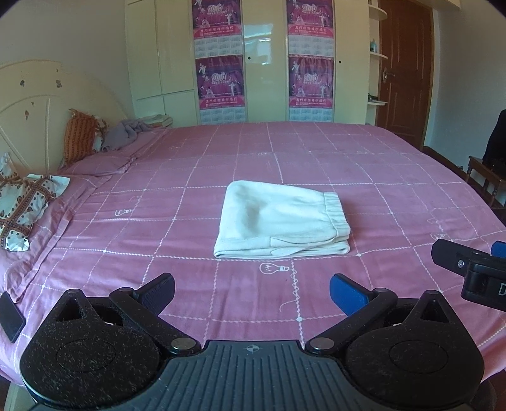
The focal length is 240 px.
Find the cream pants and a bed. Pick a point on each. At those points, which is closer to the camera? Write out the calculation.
Cream pants: pixel (281, 219), depth ≈ 54.5 cm
Bed: pixel (348, 151), depth ≈ 95.5 cm
Depths: 54.5 < 95.5
Closer to the camera: cream pants
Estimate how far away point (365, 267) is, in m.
0.45
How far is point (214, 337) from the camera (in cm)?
34.8
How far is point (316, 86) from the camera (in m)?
1.73
